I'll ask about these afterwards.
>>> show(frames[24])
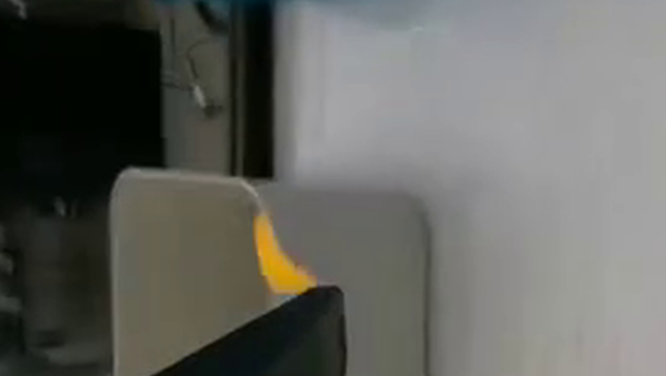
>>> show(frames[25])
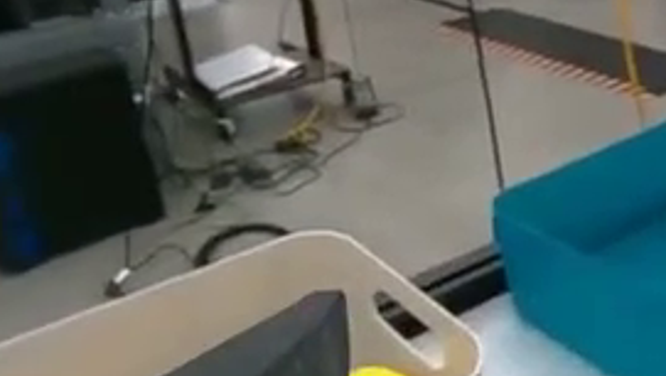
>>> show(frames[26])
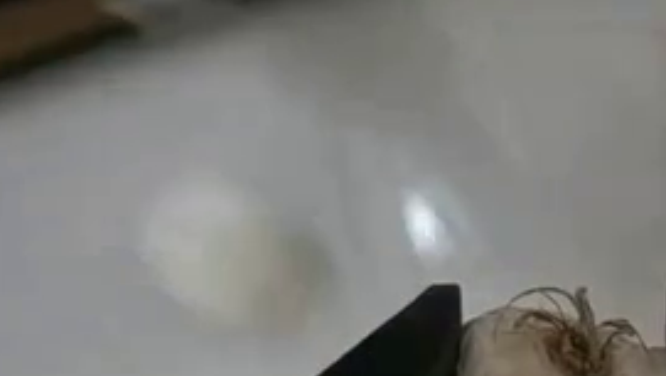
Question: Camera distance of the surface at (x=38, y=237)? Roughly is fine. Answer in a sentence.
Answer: I'd estimate 392 mm.

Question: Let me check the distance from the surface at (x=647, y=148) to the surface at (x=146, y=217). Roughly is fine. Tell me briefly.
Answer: About 218 mm apart.

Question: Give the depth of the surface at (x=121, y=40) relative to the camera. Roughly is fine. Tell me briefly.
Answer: Depth: 420 mm.

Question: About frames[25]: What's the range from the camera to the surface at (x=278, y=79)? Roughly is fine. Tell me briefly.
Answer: Somewhere near 3126 mm.

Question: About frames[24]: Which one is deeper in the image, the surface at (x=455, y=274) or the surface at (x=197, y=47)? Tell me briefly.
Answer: The surface at (x=197, y=47).

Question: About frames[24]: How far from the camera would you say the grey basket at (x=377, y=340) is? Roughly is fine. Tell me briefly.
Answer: 322 mm or so.

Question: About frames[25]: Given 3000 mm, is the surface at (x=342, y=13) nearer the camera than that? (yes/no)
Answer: No.

